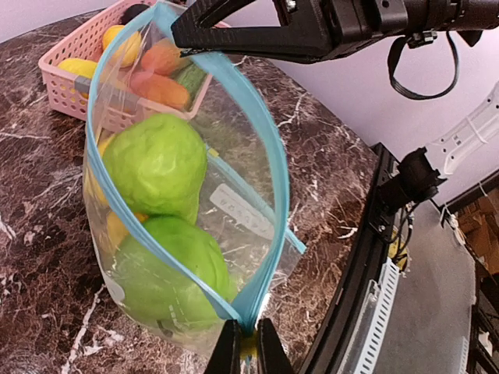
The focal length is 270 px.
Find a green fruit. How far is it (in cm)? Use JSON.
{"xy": [154, 160], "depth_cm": 14.0}
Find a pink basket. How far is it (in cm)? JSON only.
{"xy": [82, 43], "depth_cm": 30.0}
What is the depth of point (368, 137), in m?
0.668
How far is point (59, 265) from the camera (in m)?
0.219
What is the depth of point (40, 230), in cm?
22.4
